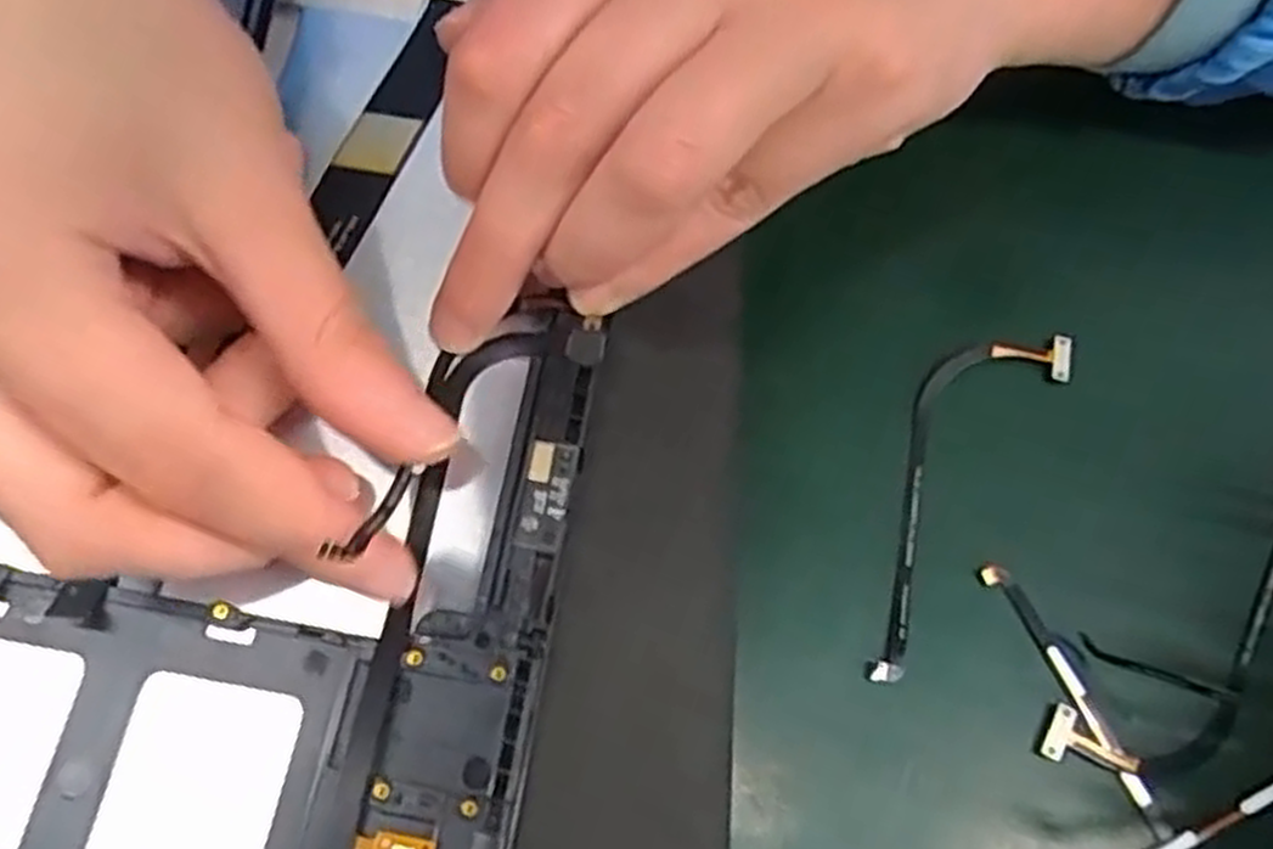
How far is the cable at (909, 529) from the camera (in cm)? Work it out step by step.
Opposite edges: (1065, 334), (868, 681)
True size ≈ 8.5 cm
Size in the image = √((1065 - 868)² + (681 - 334)²) = 399 px
Focal length ≈ 970 px
Depth = focal length · true size / size in the image = 970 · 8.5 / 399 = 20.7 cm
